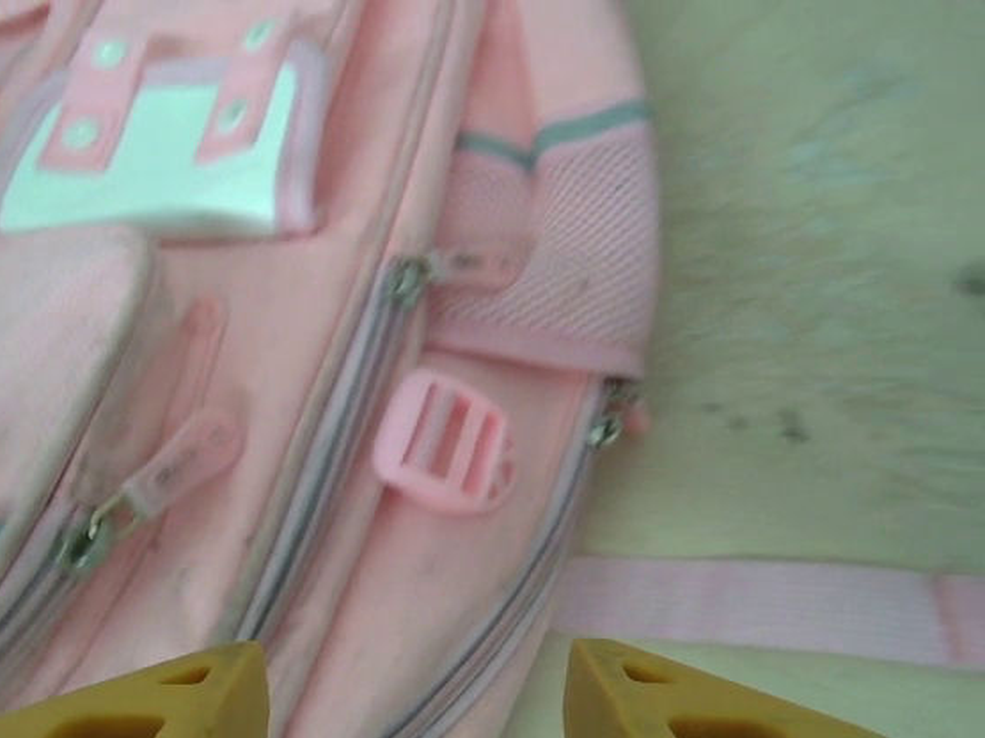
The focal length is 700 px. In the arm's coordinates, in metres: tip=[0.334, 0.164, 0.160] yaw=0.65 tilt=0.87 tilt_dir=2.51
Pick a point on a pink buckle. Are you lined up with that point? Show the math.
Pink buckle: at (449, 444)
Going straight down, the gripper lands at: (568, 678)
Offset right in the picture ≈ -0.016 m
Offset up in the picture ≈ 0.057 m
Picture right, in the arm's axes = (cos(yaw), sin(yaw)) = (cos(0.65), sin(0.65)) = (0.796, 0.605)
Picture up, in the arm's axes = (-sin(yaw), cos(yaw)) = (-0.605, 0.796)
Move = offset right · picture right + offset up · picture up = -0.016 · (0.796, 0.605) + 0.057 · (-0.605, 0.796) = (-0.047, 0.036) m
Target = tip + move = (0.334, 0.164) + (-0.047, 0.036) = (0.287, 0.200) m
Distance to move = √((-0.047)² + 0.036²) = 0.059 m
Lined up (within 0.02 m)? 0.059 ≥ 0.02, so no
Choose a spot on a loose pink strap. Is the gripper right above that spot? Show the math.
Loose pink strap: at (755, 604)
Going straight down, the gripper lands at: (568, 678)
Offset right in the picture ≈ 0.059 m
Offset up in the picture ≈ 0.022 m
Picture right, in the arm's axes = (cos(yaw), sin(yaw)) = (cos(0.65), sin(0.65)) = (0.796, 0.605)
Picture up, in the arm's axes = (-sin(yaw), cos(yaw)) = (-0.605, 0.796)
Move = offset right · picture right + offset up · picture up = 0.059 · (0.796, 0.605) + 0.022 · (-0.605, 0.796) = (0.034, 0.053) m
Target = tip + move = (0.334, 0.164) + (0.034, 0.053) = (0.368, 0.217) m
Distance to move = √(0.034² + 0.053²) = 0.063 m
Lined up (within 0.02 m)? 0.063 ≥ 0.02, so no
